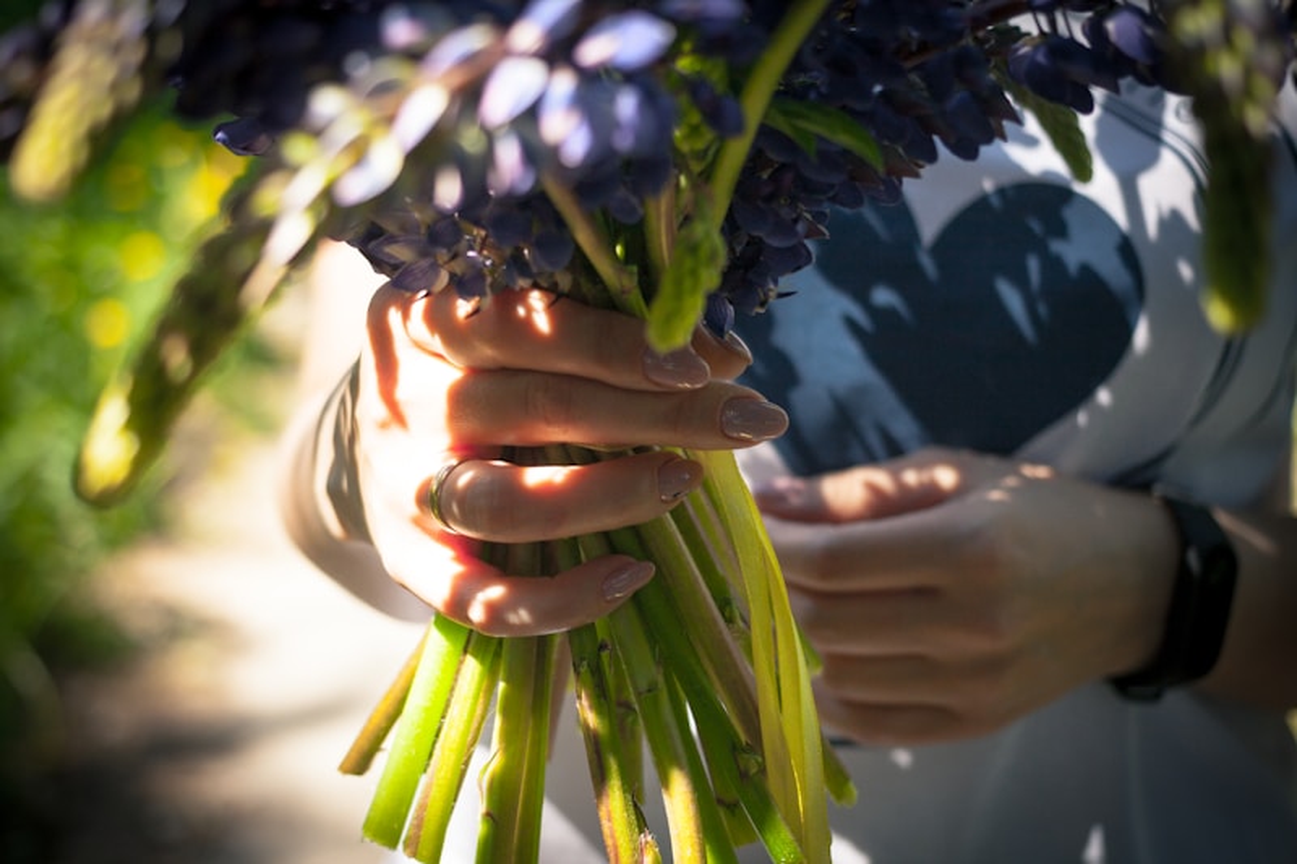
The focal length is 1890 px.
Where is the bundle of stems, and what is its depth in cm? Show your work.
Pixel: (624, 701)
Endpoints: (342, 769), (804, 652)
Size in pixels = √((804 − 342)² + (769 − 652)²) = 477 px
Physical size ≈ 9.3 cm
Distance = focal length × physical size / size in pixels = 1890 × 9.3 / 477 = 36.8 cm
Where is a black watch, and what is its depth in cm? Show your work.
Pixel: (1190, 607)
Endpoints: (1160, 697), (1215, 517)
Size in pixels = √((1215 − 1160)² + (697 − 517)²) = 188 px
Physical size ≈ 4.9 cm
Distance = focal length × physical size / size in pixels = 1890 × 4.9 / 188 = 49.3 cm
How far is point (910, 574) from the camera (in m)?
0.455
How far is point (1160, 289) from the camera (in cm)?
48.8
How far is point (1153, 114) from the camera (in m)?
0.496
